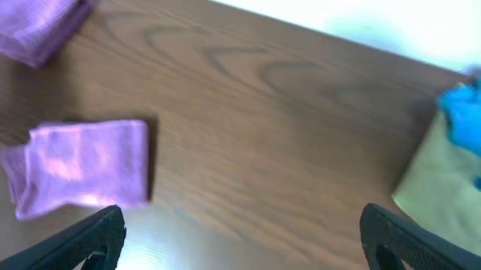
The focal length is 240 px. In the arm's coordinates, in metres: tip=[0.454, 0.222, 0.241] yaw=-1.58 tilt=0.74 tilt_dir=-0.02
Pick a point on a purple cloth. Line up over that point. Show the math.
Purple cloth: pixel (83, 169)
Going straight down, the gripper lands at: (236, 214)
Error right in the picture ≈ -0.192 m
Error up in the picture ≈ 0.052 m
Picture right, in the arm's axes = (cos(yaw), sin(yaw)) = (cos(-1.58), sin(-1.58)) = (-0.009, -1.000)
Picture up, in the arm's axes = (-sin(yaw), cos(yaw)) = (1.000, -0.009)
Move = error right × picture right + error up × picture up = -0.192 × (-0.009, -1.000) + 0.052 × (1.000, -0.009) = (0.054, 0.192) m
Goal = tip + move = (0.454, 0.222) + (0.054, 0.192) = (0.508, 0.414) m
Distance to move = √(0.054² + 0.192²) = 0.199 m
Lined up to begin with (within 0.02 m)? 0.199 ≥ 0.02, so no
